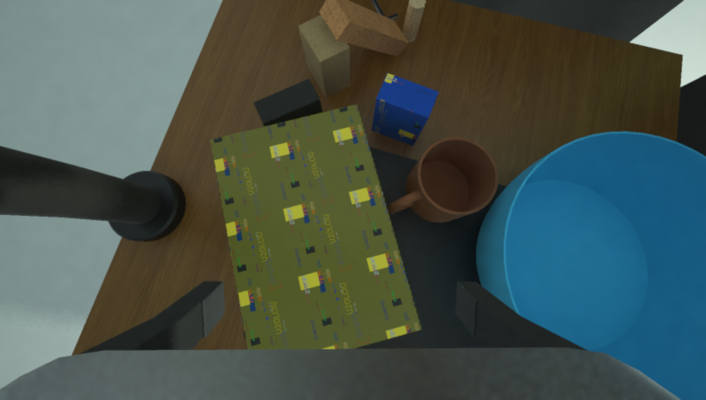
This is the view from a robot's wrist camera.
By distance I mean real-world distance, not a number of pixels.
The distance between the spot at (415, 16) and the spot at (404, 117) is 156 mm.
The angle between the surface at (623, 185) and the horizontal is 74 deg.
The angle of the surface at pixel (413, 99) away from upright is 90 deg.
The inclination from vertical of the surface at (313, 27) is 90 deg.
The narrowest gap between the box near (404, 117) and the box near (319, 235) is 22 mm.
